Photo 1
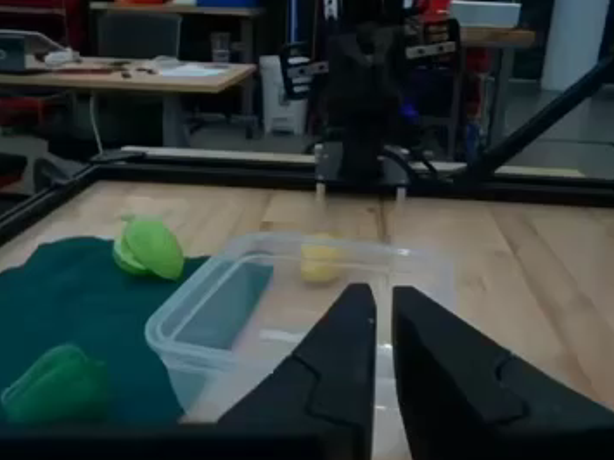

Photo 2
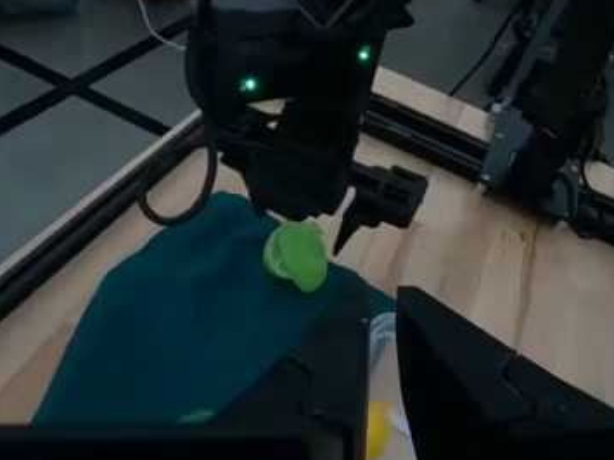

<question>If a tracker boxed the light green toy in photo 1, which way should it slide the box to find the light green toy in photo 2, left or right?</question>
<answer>right</answer>
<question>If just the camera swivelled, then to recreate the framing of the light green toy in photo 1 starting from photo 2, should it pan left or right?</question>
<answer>right</answer>
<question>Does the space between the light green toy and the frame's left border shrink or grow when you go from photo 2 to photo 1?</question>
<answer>shrink</answer>
